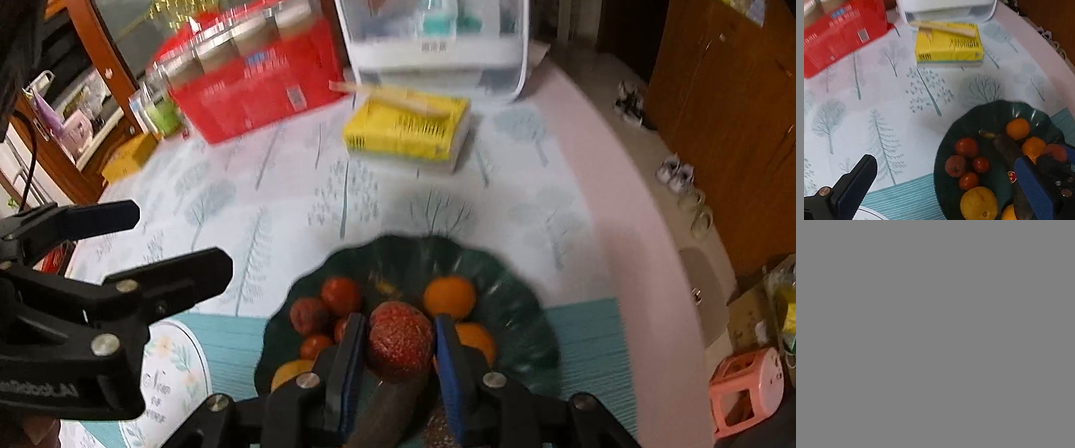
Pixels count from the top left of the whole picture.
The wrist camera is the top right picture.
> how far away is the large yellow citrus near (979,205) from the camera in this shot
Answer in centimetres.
Its depth is about 17.6cm.
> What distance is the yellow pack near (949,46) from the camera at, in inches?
That's 11.6in.
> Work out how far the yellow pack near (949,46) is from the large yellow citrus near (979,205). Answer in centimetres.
Close to 26.8cm.
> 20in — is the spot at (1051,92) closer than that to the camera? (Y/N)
Y.
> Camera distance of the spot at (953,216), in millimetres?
That's 194mm.
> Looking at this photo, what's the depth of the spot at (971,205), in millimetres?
180mm or so.
